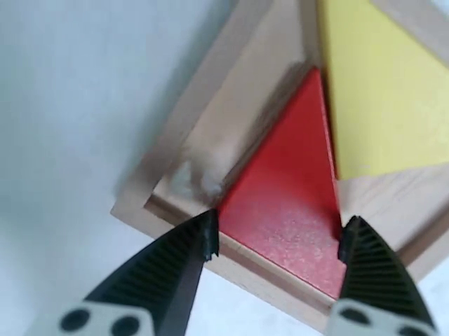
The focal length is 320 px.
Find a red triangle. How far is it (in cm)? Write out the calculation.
Pixel: (279, 210)
Opposite edges: (228, 193), (334, 182)
Apparent size = sqrt((334 - 228)^2 + (193 - 182)^2) = 107 px
True size ≈ 4.2 cm
Distance from the camera = focal length * true size / apparent size = 320 * 4.2 / 107 = 12.6 cm
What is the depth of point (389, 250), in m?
0.100
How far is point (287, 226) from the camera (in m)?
0.131
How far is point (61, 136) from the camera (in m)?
0.130
